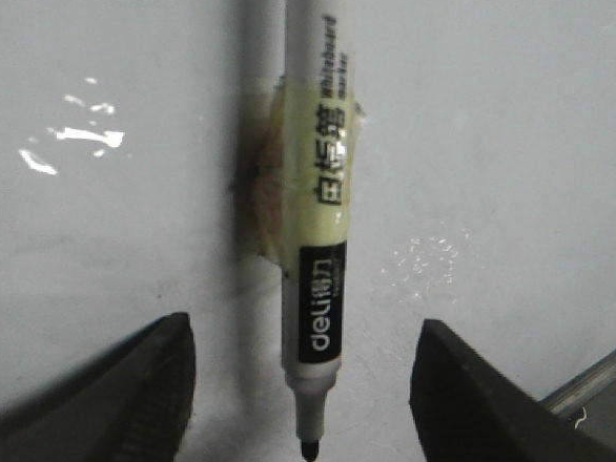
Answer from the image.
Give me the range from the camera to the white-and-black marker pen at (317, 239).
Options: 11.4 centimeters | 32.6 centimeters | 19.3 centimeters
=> 11.4 centimeters
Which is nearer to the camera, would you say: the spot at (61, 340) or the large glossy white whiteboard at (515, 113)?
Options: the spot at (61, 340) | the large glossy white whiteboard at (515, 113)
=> the spot at (61, 340)
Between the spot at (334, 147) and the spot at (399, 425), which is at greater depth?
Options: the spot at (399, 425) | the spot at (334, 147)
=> the spot at (399, 425)
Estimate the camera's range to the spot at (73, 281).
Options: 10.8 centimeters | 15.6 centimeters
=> 10.8 centimeters
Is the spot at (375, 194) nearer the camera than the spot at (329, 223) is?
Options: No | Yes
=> No
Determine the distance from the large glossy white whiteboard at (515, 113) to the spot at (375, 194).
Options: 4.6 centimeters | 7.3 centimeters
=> 7.3 centimeters
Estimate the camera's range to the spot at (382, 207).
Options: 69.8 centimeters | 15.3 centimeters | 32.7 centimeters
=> 15.3 centimeters
